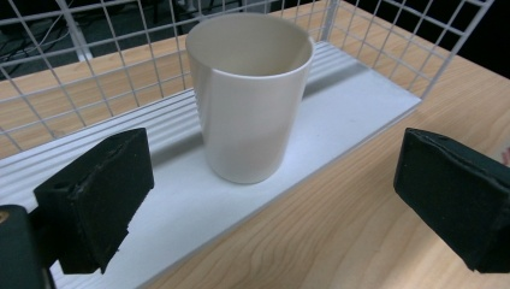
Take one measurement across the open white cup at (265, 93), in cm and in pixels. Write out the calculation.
True span ≈ 6.3 cm
Opposite edges: (198, 106), (304, 86)
Span in the image = √((304 - 198)² + (106 - 86)²) = 108 px
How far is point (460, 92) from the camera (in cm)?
33.7
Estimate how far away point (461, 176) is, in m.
0.065
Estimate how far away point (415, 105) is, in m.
0.288
